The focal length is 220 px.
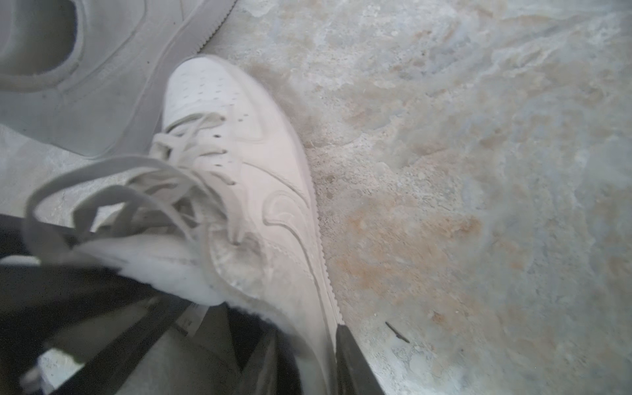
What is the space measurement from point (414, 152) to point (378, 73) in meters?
0.072

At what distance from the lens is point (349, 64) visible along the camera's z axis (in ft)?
0.645

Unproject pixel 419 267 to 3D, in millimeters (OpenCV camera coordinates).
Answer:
(82, 39, 159)

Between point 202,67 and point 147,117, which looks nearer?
point 202,67

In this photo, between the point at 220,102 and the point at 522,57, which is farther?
the point at 522,57

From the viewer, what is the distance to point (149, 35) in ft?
0.572

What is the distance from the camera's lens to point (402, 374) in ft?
0.496

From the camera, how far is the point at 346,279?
0.169m

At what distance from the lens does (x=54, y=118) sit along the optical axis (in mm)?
154

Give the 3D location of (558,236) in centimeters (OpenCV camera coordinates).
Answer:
(16.4, 1.6, 14.4)

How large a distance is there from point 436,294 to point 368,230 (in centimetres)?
6.1

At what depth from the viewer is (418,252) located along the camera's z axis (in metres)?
0.161

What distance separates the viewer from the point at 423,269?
0.520ft

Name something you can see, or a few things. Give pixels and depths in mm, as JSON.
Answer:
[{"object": "marbled desk", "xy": [478, 171], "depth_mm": 160}]

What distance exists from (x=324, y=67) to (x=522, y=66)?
0.493 feet

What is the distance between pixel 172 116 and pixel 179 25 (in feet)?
0.364

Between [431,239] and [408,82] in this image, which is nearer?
[431,239]

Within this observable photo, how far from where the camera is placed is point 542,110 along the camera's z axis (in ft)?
0.514
